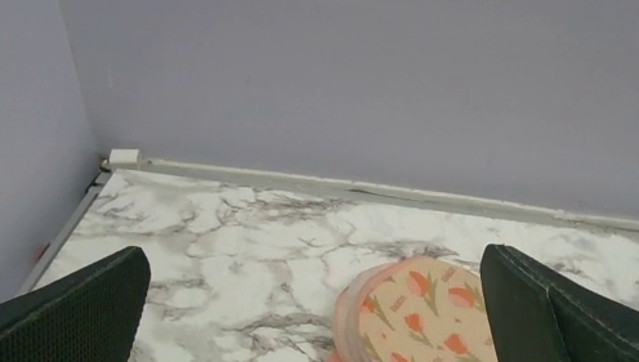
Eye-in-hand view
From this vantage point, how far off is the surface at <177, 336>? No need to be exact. 53 cm
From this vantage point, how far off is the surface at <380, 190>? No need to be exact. 72 cm
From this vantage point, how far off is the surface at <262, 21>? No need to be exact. 62 cm
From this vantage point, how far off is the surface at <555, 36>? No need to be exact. 58 cm
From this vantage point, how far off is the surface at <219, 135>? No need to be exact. 73 cm
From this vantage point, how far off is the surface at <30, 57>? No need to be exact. 60 cm
